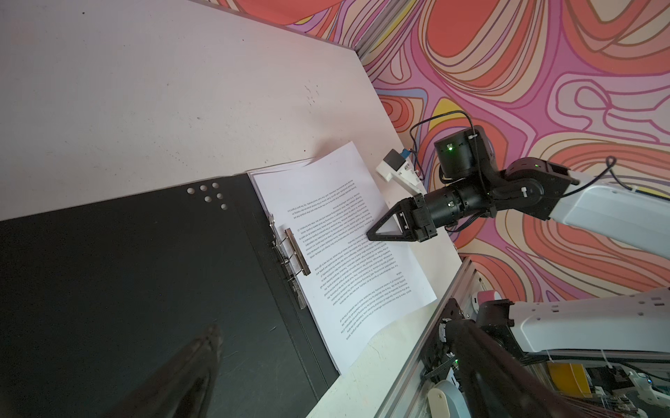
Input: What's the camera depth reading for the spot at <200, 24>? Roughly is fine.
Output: The image puts the spot at <200, 24> at a depth of 41cm.
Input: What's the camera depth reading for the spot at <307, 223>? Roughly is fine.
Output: The image puts the spot at <307, 223> at a depth of 39cm.
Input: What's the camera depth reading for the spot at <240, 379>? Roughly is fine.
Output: The image puts the spot at <240, 379> at a depth of 26cm.
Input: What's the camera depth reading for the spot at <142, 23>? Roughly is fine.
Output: The image puts the spot at <142, 23> at a depth of 34cm.
